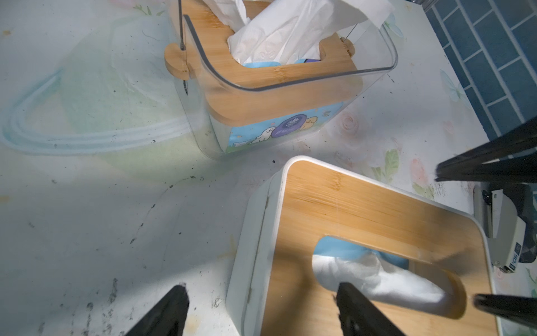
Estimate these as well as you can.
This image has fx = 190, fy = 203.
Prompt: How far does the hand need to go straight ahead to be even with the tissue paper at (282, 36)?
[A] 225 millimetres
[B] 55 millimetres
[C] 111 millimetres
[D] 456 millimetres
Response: C

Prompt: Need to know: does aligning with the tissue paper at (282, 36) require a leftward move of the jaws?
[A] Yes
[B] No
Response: B

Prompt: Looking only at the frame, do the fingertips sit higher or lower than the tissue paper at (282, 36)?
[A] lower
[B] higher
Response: A

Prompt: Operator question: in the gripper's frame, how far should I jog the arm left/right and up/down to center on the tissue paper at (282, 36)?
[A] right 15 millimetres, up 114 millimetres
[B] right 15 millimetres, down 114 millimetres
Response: A

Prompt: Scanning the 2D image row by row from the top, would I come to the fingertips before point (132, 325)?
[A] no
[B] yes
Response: B

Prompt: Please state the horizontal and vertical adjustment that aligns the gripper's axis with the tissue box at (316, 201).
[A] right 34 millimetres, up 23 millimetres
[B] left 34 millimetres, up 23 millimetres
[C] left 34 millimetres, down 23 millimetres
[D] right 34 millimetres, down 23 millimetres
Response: A

